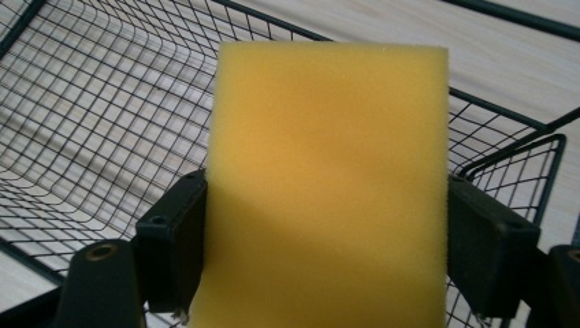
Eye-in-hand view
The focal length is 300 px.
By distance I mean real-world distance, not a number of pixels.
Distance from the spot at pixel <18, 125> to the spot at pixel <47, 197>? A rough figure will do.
approximately 7 cm
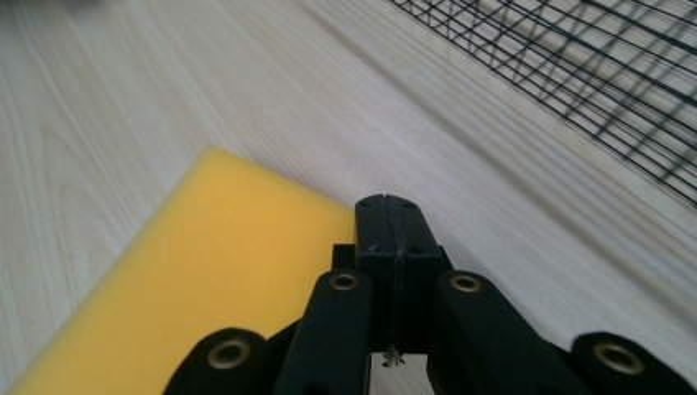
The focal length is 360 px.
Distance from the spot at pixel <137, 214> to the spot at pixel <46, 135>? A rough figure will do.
approximately 8 cm
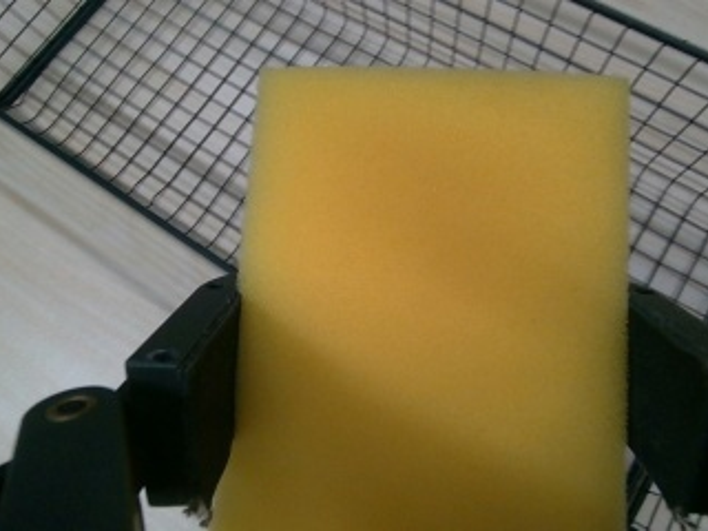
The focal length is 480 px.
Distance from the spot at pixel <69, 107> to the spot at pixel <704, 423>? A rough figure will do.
approximately 31 cm
